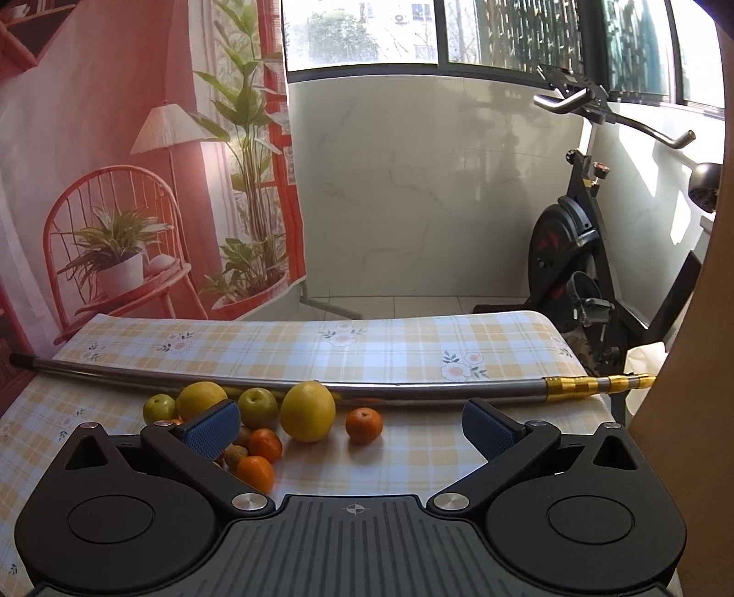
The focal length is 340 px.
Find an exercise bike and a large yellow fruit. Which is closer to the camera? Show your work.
Exercise bike: at (582, 257), depth ≈ 87.2 cm
Large yellow fruit: at (308, 410), depth ≈ 32.8 cm
Comparison: 32.8 < 87.2
Closer to the camera: large yellow fruit
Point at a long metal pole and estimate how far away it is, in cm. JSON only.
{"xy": [413, 394], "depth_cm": 36.8}
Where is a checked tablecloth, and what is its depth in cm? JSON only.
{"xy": [413, 339], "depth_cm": 49.5}
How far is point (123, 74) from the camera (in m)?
0.541
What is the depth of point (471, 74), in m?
1.061
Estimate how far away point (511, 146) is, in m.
1.179
